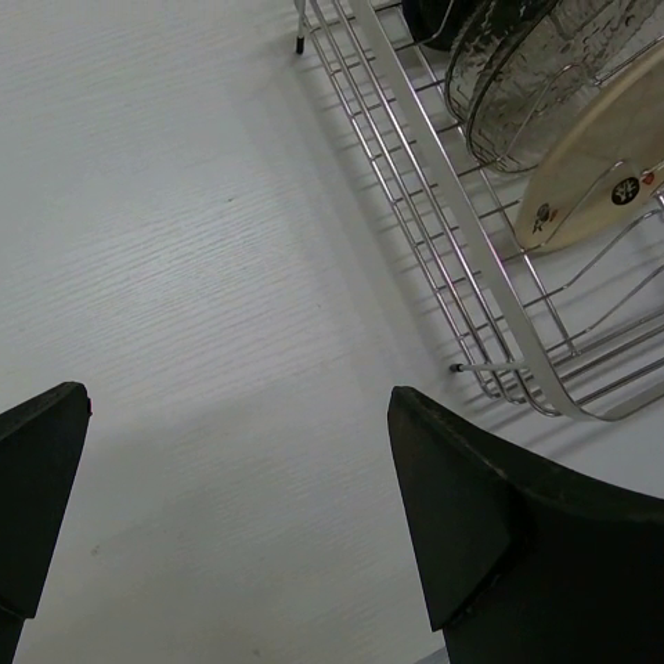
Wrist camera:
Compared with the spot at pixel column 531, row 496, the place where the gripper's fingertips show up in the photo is higher.
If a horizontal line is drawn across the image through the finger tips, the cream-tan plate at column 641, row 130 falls above it.
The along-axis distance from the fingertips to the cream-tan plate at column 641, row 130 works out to 0.175 metres.
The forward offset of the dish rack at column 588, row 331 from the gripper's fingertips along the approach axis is 0.147 metres.
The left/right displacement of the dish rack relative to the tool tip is 0.224 metres right.
